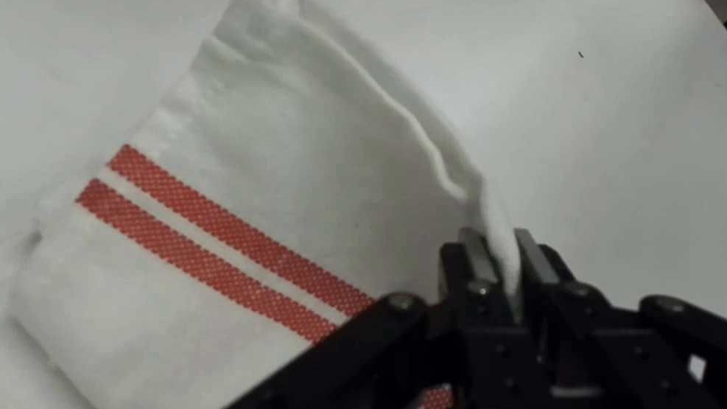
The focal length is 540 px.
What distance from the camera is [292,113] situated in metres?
0.193

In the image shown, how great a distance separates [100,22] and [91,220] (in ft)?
0.359

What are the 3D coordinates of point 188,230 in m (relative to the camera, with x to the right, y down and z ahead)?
(-0.062, 0.009, 0.196)

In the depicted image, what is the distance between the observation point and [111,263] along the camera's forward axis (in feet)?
0.629

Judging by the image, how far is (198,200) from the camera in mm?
197

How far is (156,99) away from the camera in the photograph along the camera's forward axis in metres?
0.244

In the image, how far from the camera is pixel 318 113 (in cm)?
19.2

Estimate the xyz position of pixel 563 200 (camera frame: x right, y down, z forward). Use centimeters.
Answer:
(10.7, -0.2, 28.4)

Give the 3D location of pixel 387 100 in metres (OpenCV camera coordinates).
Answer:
(0.008, -0.036, 0.186)

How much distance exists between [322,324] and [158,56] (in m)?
0.148

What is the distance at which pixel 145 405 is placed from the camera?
18.0 centimetres

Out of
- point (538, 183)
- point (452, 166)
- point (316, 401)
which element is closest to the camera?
point (316, 401)

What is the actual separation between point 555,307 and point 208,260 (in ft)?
0.404

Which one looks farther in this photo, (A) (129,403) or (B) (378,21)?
(B) (378,21)

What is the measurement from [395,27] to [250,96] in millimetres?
137

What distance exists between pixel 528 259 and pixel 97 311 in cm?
14.1

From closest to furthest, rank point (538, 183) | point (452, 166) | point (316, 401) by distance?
point (316, 401)
point (452, 166)
point (538, 183)

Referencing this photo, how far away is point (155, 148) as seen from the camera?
0.194m

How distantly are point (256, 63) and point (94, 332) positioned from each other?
105mm

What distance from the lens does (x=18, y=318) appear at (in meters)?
0.187

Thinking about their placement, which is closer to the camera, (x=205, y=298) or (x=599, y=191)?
(x=205, y=298)

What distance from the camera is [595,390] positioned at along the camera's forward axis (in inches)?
3.92

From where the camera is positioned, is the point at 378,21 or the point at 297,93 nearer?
the point at 297,93
